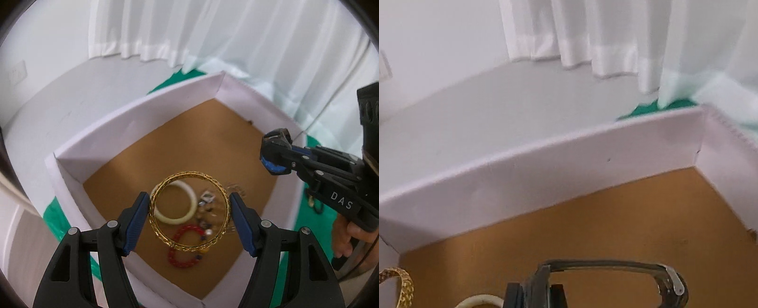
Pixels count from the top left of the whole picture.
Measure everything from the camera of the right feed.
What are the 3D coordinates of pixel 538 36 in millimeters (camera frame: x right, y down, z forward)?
(-82, -377, 855)

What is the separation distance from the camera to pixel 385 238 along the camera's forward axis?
0.291 m

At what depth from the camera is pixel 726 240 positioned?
0.299 metres

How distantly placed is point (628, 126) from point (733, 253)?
194mm

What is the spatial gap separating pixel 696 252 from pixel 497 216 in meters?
0.245

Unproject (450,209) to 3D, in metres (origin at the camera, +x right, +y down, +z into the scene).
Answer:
(-0.137, 0.061, 0.308)

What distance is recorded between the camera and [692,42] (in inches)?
18.39

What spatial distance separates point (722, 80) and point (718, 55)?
0.051 meters

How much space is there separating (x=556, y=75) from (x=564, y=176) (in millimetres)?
499

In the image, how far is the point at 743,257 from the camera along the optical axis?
277 millimetres

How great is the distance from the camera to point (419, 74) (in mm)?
777

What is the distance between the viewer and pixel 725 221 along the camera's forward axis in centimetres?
32.2

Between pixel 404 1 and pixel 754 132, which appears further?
pixel 404 1

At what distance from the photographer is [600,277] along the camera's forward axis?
276 mm

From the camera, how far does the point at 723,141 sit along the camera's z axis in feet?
1.100

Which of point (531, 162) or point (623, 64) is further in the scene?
point (623, 64)

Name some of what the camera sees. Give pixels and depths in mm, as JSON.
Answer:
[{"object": "dark wristwatch", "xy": [671, 289], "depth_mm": 112}]

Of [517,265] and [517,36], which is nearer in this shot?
[517,265]
